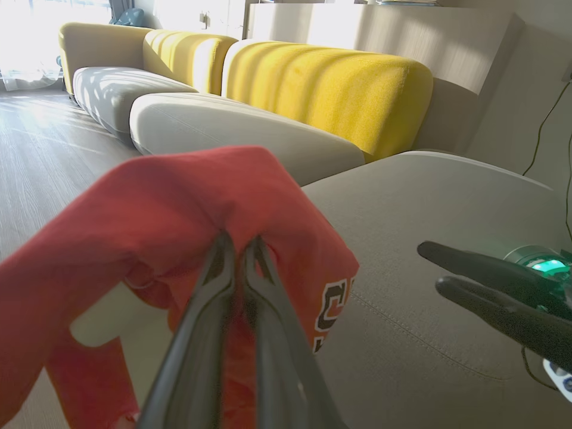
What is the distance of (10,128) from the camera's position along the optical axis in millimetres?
1689

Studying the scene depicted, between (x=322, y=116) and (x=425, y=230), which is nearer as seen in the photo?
(x=425, y=230)

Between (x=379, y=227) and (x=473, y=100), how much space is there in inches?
38.64

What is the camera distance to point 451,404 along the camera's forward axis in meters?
0.403

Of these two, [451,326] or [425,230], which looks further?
[425,230]

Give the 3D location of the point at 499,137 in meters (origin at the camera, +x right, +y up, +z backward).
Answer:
(0.932, 0.341, -1.381)

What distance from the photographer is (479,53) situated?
3.897 ft

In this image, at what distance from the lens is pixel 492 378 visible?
39.7cm

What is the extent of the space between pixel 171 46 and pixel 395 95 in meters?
1.771

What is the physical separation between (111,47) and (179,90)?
3.858ft

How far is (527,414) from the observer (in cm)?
41.3

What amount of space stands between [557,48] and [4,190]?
2.324 meters

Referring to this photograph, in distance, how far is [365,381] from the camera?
18.33 inches

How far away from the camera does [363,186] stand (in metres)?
0.774

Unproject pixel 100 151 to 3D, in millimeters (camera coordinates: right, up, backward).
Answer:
(-1086, 369, -1581)

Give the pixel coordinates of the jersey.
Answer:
(146, 226)

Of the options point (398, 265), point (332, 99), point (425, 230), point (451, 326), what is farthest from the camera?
point (332, 99)

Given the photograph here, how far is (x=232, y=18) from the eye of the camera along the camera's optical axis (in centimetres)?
201.9
